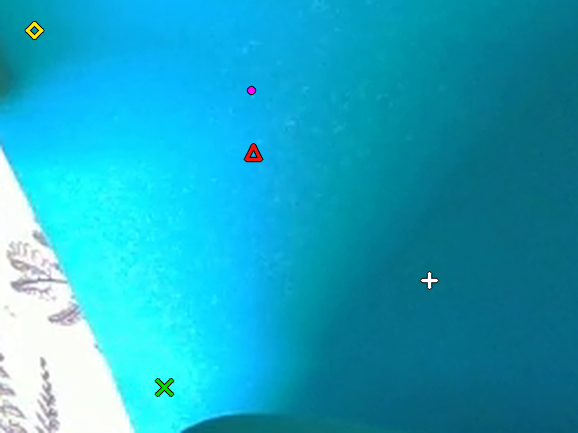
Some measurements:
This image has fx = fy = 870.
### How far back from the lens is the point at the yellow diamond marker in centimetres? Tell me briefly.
Maybe 9.7 cm.

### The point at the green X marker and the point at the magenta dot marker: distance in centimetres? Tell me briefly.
approx 4.8 cm

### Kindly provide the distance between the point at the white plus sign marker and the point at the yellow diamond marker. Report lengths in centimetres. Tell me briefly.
Best guess: 5.3 cm.

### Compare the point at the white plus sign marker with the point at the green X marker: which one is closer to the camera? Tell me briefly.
The point at the white plus sign marker, I think.

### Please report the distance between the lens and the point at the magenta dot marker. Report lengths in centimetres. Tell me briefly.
7.8 cm or so.

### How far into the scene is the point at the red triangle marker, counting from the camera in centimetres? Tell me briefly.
Approximately 8.1 cm.

